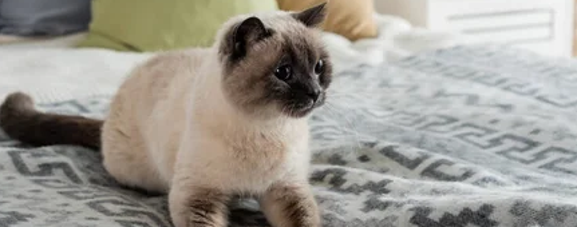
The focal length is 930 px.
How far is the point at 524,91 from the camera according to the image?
2.01 metres

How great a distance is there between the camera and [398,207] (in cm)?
128

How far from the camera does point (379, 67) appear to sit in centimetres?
228

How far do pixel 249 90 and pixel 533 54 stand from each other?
4.49 feet

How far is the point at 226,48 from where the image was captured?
1.21 metres

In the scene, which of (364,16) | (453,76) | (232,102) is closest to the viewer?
(232,102)

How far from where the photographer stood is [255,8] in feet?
8.11

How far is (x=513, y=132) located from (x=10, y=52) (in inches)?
53.6

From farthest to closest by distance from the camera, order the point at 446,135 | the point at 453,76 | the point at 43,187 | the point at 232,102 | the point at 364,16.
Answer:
the point at 364,16, the point at 453,76, the point at 446,135, the point at 43,187, the point at 232,102

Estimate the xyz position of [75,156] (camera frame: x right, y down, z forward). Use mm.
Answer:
(-378, 77, 1649)

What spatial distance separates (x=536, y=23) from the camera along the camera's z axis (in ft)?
10.8

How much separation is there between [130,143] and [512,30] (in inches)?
79.7

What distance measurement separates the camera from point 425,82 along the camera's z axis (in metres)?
2.14

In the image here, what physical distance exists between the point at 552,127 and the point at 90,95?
0.97m

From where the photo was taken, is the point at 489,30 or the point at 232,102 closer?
the point at 232,102

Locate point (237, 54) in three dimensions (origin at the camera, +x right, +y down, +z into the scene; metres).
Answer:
(-0.07, -0.08, 1.21)

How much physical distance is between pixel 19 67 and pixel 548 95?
1.21 metres

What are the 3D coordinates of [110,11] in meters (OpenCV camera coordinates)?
(-0.48, -0.27, 2.49)

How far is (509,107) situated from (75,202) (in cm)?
92

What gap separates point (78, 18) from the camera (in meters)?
2.65

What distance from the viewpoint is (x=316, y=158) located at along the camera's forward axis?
1.60 metres

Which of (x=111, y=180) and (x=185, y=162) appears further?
(x=111, y=180)

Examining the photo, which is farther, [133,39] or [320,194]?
[133,39]
